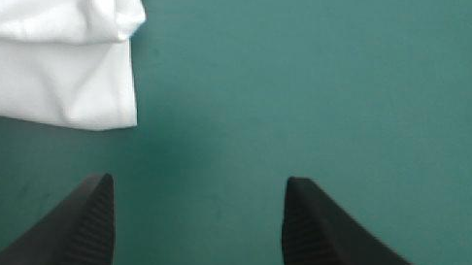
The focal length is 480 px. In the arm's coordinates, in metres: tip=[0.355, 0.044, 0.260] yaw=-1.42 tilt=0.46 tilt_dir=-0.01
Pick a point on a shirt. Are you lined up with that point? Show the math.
Shirt: at (2, 1)
Going straight down, the gripper lands at: (171, 160)
Gap right in the image ≈ -0.089 m
Gap up in the image ≈ 0.082 m
Image right, in the arm's axes = (cos(yaw), sin(yaw)) = (cos(-1.42), sin(-1.42)) = (0.150, -0.989)
Image up, in the arm's axes = (-sin(yaw), cos(yaw)) = (0.989, 0.150)
Move = gap right × image right + gap up × image up = -0.089 × (0.150, -0.989) + 0.082 × (0.989, 0.150) = (0.068, 0.100) m
Target = tip + move = (0.355, 0.044) + (0.068, 0.100) = (0.423, 0.144) m
Distance to move = √(0.068² + 0.100²) = 0.121 m
Lined up (within 0.02 m)? 0.121 ≥ 0.02, so no
